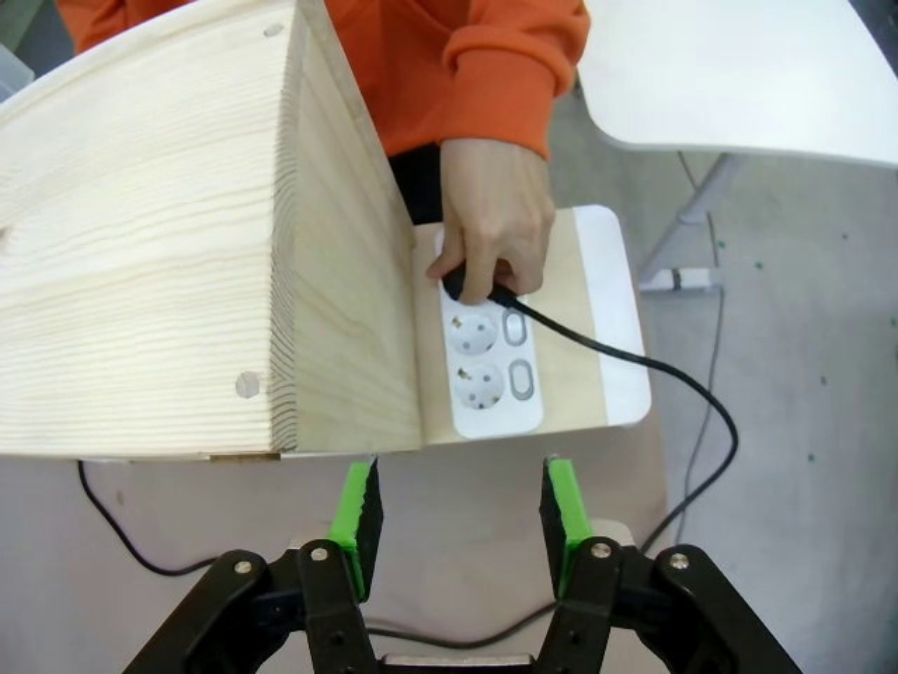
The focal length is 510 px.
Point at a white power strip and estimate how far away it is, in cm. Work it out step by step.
Position in the image: (487, 337)
Edges: (446, 365), (535, 355)
Apparent size = √((535 − 446)² + (365 − 355)²) = 90 px
Real size ≈ 7.0 cm
Distance from the camera = focal length × real size ÷ apparent size = 510 × 7.0 ÷ 90 = 39.7 cm
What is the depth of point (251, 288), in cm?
14.6
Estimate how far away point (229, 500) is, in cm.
47.9
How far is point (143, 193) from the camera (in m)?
0.159
